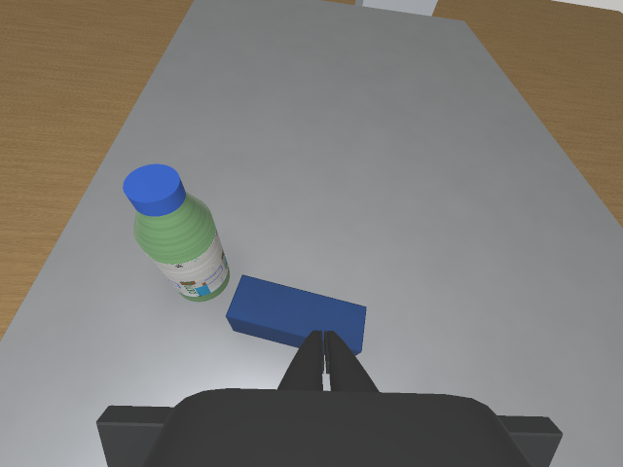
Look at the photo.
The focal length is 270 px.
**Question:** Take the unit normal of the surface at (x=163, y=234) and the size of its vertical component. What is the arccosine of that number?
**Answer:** 65 deg.

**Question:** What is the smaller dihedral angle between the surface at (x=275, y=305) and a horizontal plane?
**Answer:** 0 deg.

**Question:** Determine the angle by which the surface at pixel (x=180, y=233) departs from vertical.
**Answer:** 25 deg.

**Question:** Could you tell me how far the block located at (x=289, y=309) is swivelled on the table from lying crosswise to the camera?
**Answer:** 13 deg.

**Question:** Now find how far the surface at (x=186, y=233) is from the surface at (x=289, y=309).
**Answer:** 9.6 cm.

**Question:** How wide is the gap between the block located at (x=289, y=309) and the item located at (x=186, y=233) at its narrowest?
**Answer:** 2.2 cm.

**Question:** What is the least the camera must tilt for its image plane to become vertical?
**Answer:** 57 deg.

